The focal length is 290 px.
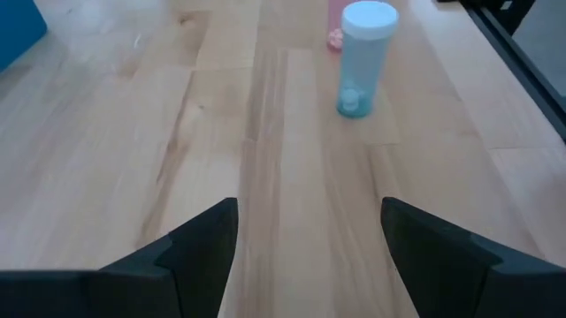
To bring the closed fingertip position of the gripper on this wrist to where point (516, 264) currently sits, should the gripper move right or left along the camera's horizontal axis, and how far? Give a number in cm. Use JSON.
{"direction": "right", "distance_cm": 3.7}

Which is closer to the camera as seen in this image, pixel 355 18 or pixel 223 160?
pixel 355 18

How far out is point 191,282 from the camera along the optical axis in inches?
2.65

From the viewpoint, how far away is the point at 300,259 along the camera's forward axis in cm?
13.0

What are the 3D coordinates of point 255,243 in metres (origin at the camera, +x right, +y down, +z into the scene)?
(-0.014, 0.039, 0.136)

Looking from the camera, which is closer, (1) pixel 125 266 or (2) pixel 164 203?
(1) pixel 125 266

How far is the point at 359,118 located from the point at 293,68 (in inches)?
2.71

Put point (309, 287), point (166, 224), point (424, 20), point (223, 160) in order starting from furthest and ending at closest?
point (424, 20) → point (223, 160) → point (166, 224) → point (309, 287)

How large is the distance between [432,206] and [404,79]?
100mm

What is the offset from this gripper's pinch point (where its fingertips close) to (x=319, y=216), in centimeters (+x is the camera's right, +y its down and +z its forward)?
(0.7, 0.8, 3.3)

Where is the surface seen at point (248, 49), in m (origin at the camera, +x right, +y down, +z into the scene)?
(-0.030, -0.092, 0.234)

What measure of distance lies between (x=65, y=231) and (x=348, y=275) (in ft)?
0.465

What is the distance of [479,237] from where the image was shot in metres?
0.072

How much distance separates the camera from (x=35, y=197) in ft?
0.520

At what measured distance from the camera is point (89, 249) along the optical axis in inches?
5.45

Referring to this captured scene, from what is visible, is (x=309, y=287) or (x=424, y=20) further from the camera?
(x=424, y=20)

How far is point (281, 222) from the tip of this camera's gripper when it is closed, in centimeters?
3.6

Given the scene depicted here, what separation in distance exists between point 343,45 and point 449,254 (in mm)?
119

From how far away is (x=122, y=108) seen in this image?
0.654ft

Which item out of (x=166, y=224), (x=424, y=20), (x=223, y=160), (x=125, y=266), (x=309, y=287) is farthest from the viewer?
(x=424, y=20)

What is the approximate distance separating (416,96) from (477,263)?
152mm

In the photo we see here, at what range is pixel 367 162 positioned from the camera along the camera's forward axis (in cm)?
16.0

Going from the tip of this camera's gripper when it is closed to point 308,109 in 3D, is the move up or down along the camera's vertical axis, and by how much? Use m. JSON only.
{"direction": "up", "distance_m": 0.053}

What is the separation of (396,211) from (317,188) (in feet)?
0.201

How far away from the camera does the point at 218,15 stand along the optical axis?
27.1 cm

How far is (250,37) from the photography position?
245 millimetres

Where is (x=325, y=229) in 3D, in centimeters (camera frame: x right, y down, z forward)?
(2.0, 3.3, 13.8)
